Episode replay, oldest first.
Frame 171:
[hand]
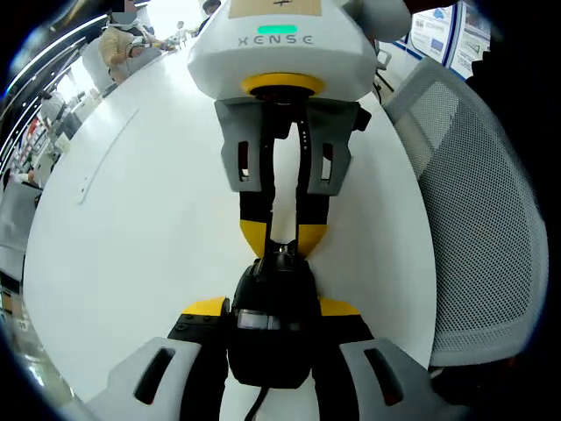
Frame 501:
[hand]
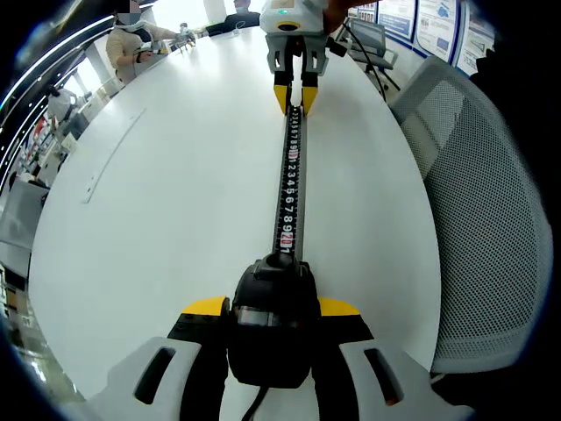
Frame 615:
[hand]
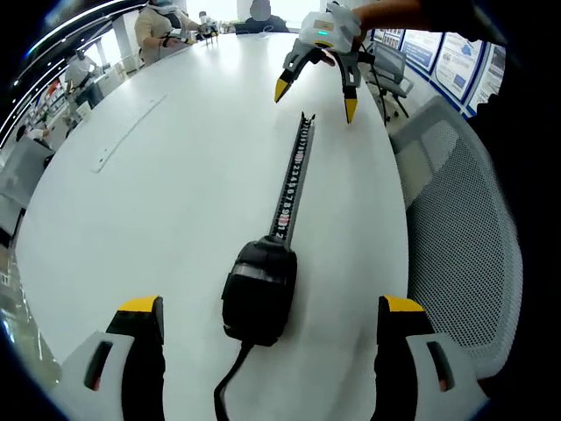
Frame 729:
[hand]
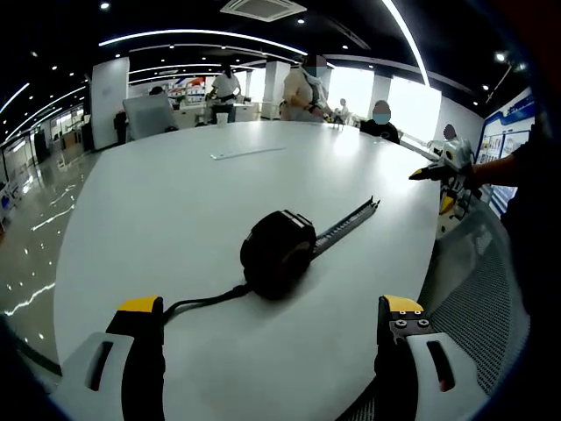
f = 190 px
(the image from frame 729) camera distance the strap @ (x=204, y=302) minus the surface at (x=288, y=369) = 4.7 cm
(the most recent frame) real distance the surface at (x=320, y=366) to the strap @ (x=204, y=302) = 14.2 cm
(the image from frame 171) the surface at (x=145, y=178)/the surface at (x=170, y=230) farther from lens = The surface at (x=145, y=178)
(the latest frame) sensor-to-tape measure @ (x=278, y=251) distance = 16.8 cm
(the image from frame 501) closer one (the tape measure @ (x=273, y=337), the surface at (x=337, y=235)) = The tape measure @ (x=273, y=337)
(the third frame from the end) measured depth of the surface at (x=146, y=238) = 19.0 cm
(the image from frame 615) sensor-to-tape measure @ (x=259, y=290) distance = 10.4 cm
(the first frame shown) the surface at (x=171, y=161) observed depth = 23.4 cm
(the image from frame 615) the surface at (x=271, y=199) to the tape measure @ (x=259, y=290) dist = 14.7 cm
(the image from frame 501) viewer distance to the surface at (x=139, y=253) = 18.2 cm
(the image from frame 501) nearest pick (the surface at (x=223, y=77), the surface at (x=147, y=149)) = The surface at (x=147, y=149)
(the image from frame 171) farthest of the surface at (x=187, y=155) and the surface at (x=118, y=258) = The surface at (x=187, y=155)
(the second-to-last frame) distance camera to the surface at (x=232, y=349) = 15.0 cm
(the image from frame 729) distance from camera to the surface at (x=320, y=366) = 13.7 cm
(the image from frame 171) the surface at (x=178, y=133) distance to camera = 26.2 cm
